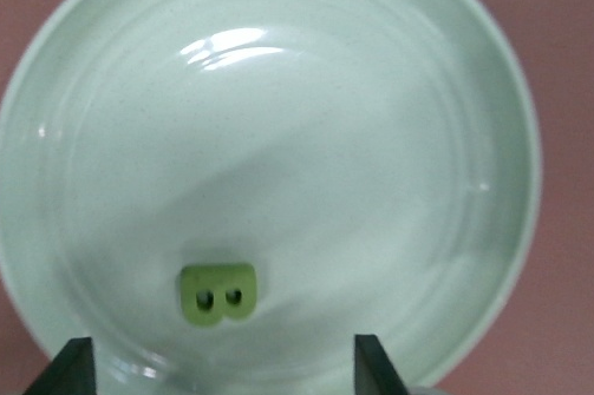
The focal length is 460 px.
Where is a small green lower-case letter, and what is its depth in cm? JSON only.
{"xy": [216, 291], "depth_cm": 18.4}
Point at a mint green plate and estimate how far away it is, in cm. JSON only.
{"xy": [273, 91], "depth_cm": 17.5}
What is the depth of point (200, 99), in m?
0.173
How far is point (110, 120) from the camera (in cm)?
17.0
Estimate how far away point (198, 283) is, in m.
0.183
